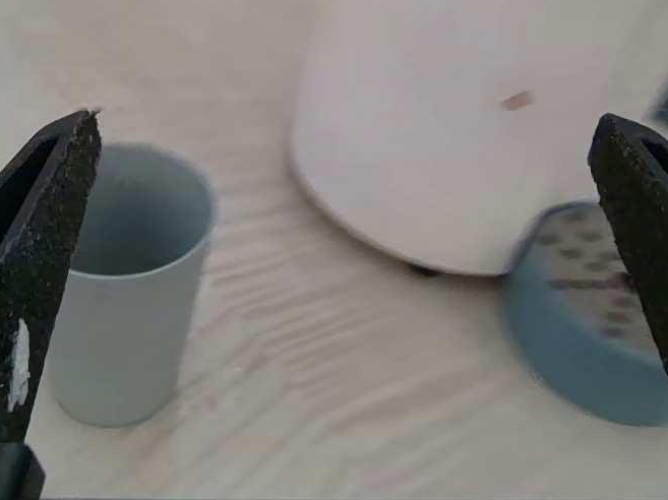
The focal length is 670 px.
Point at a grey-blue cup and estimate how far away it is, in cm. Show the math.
Location: (148, 215)
Opposite edges: (100, 426), (162, 150)
Apparent size = √((162 − 100)² + (426 − 150)²) = 283 px
Physical size ≈ 12.5 cm
Distance from the camera = focal length × physical size ÷ apparent size = 670 × 12.5 ÷ 283 = 29.6 cm
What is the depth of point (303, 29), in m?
0.652
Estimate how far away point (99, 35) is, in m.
0.581
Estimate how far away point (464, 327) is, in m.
0.384
